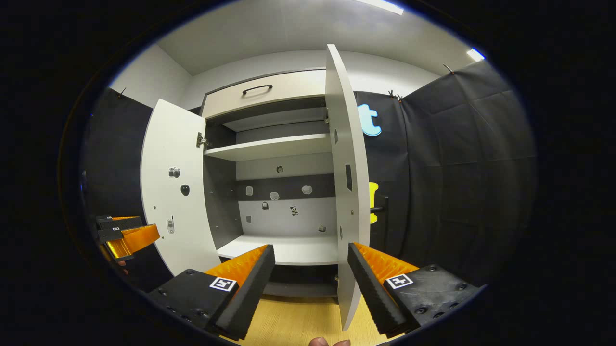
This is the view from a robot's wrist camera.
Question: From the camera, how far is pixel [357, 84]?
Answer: Around 694mm

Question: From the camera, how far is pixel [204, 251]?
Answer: Around 328mm

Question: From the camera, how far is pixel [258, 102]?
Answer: Around 356mm

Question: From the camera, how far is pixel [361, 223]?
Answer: Around 165mm

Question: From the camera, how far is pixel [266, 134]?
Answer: Around 625mm

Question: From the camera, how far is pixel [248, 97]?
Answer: Around 353mm

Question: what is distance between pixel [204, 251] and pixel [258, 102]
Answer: Around 576mm

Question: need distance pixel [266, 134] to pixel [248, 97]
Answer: Around 277mm

